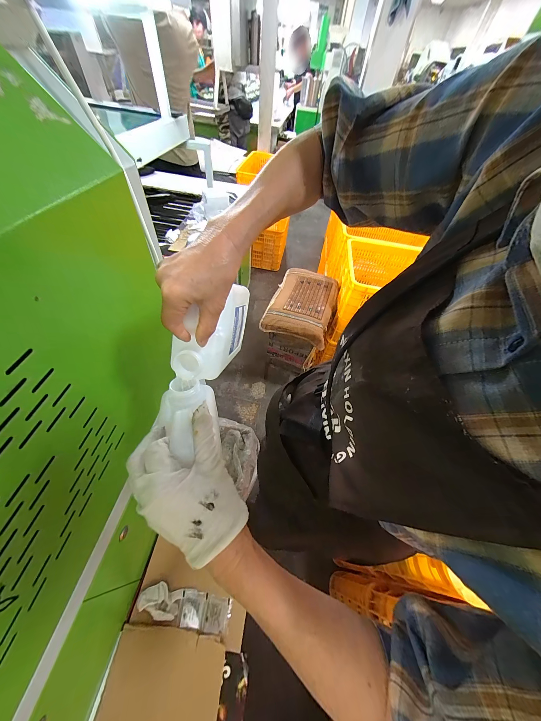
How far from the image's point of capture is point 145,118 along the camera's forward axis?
107.7 cm

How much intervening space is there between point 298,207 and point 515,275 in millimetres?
245

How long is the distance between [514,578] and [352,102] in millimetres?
372

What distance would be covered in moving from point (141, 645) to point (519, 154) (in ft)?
3.55

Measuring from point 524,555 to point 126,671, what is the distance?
92.3cm

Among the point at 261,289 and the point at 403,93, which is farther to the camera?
the point at 261,289

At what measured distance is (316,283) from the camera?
1.23m

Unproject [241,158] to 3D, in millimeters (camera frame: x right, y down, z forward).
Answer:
(-269, -1880, 2192)

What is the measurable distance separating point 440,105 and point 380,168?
0.06m

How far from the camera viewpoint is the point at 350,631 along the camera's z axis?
0.20 metres

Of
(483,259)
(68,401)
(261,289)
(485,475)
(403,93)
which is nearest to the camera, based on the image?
(485,475)

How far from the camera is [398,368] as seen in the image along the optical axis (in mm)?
168

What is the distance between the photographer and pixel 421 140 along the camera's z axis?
204 millimetres

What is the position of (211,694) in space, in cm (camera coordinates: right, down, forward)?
(-14.9, 85.1, 59.9)

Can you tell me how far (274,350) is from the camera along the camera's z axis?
1.32m

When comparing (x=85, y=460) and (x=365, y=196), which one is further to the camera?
(x=85, y=460)

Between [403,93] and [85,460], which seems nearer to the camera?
[403,93]

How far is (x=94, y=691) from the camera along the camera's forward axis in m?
0.53

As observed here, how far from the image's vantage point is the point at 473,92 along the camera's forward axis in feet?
0.57

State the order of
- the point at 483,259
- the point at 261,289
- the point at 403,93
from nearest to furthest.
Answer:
1. the point at 483,259
2. the point at 403,93
3. the point at 261,289

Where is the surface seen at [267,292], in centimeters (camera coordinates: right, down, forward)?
(-3.4, -69.8, 240.8)

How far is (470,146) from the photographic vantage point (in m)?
0.18

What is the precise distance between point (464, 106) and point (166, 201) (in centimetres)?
159.4
